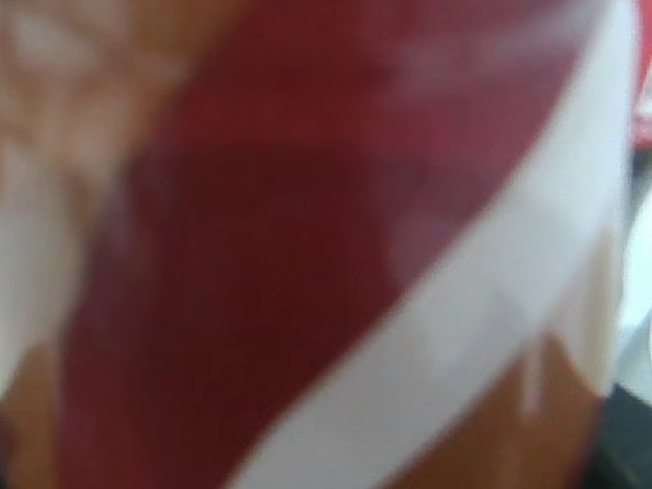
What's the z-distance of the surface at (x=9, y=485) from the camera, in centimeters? 6.7 centimeters
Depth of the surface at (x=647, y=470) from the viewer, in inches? 2.7 inches
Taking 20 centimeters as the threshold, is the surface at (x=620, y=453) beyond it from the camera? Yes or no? no
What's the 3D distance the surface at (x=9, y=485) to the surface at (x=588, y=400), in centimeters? 6.3 centimeters
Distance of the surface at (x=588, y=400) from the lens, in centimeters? 8.3 centimeters
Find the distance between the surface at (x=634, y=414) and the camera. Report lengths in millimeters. 81 millimeters
